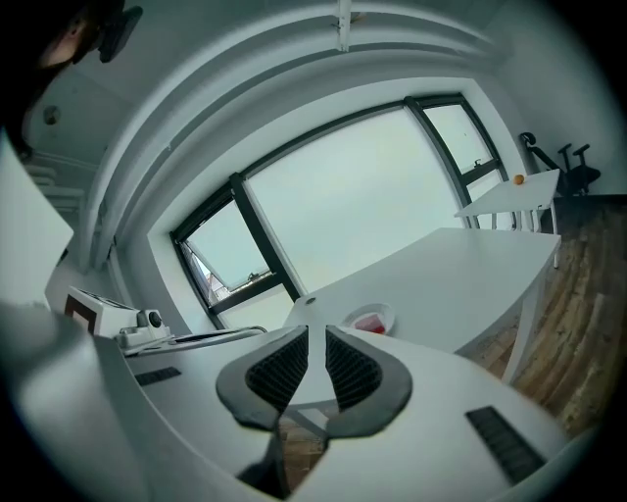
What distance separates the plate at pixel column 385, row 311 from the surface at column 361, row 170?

98.4cm

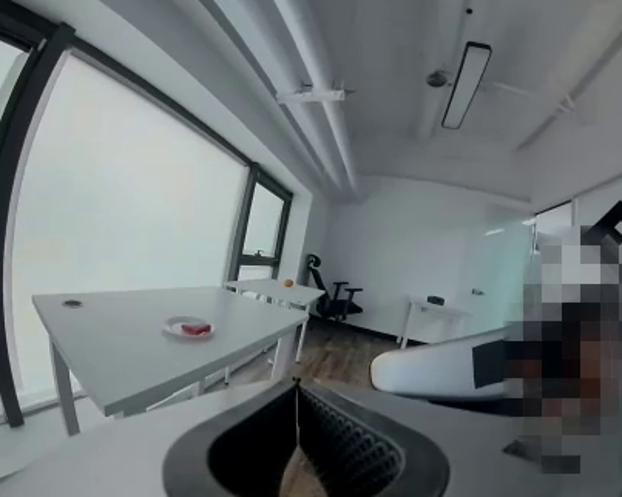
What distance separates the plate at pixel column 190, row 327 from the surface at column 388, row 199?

320.0cm

